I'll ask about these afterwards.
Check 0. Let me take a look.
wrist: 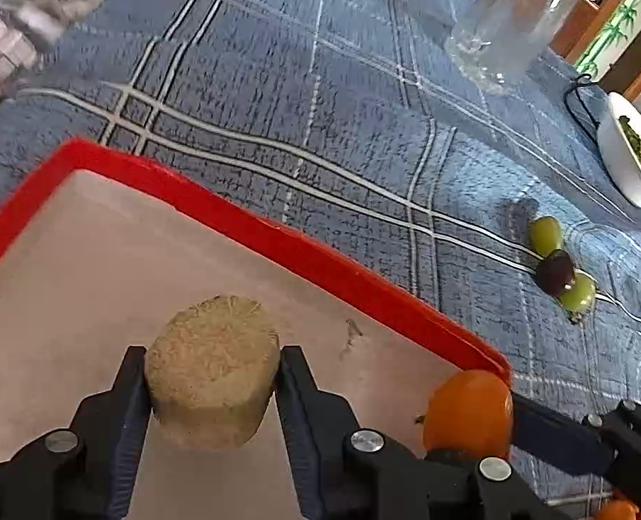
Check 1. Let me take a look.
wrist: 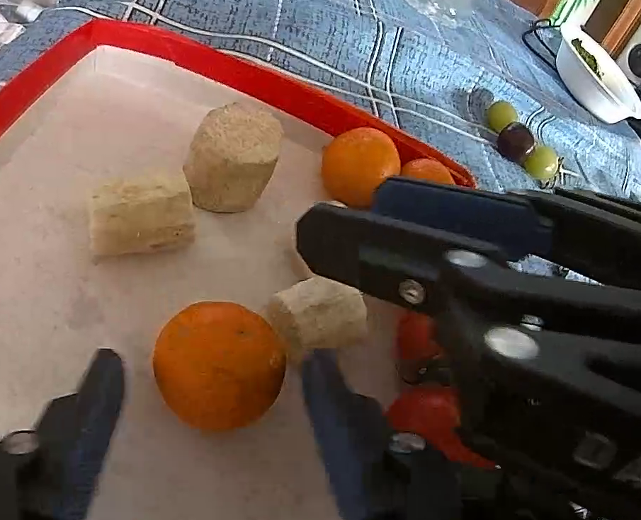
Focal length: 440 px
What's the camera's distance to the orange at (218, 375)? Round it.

10 cm

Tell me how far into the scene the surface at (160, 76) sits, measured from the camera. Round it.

18 cm

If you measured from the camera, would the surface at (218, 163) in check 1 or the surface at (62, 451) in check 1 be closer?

The surface at (62, 451) in check 1

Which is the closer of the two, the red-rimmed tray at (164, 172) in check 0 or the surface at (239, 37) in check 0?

The red-rimmed tray at (164, 172) in check 0

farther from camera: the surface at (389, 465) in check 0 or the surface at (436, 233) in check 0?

The surface at (436, 233) in check 0

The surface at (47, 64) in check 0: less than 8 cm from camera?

No

